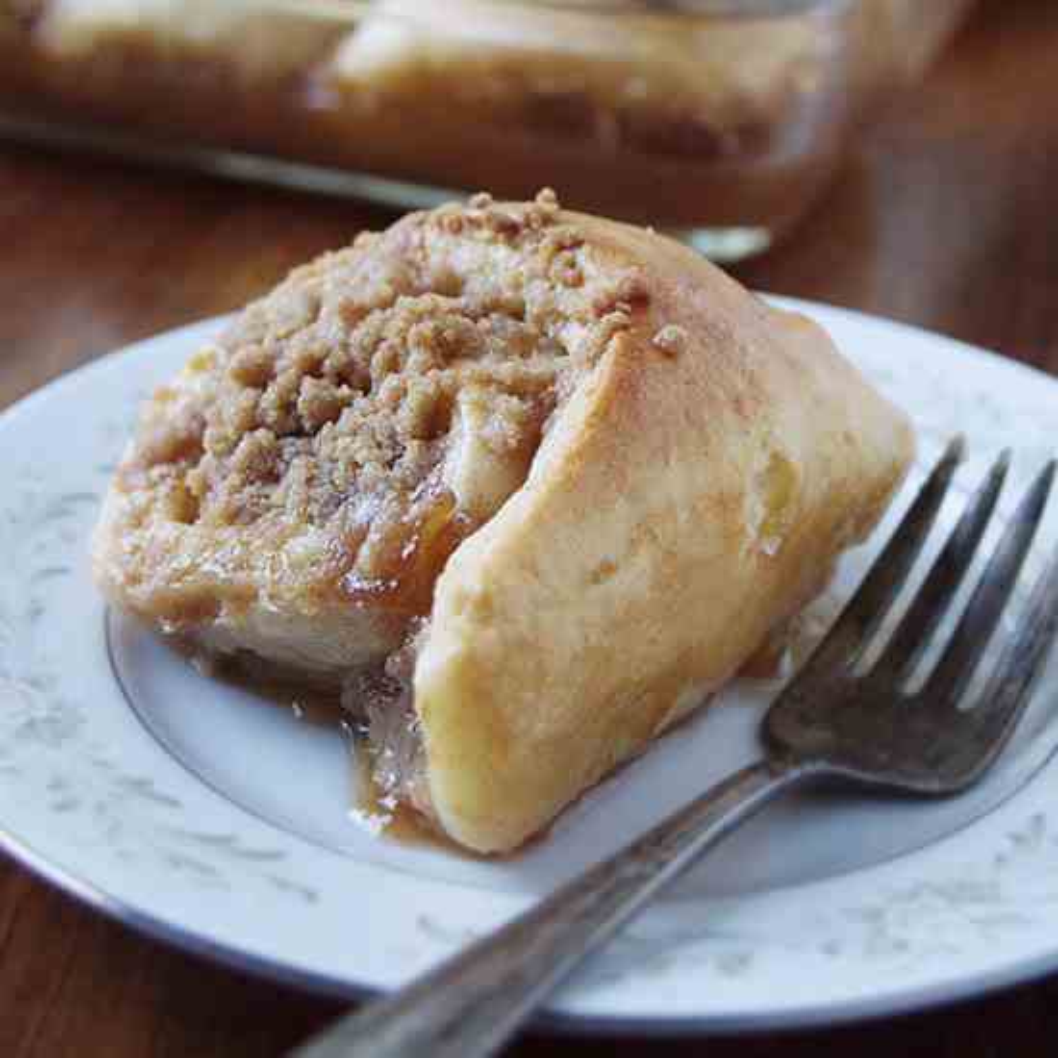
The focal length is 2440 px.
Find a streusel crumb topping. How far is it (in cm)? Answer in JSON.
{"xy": [385, 399], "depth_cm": 25.7}
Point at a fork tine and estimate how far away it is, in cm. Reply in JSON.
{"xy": [887, 570], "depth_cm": 27.5}
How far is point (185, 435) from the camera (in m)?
0.272
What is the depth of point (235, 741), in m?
0.250
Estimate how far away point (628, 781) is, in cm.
24.8
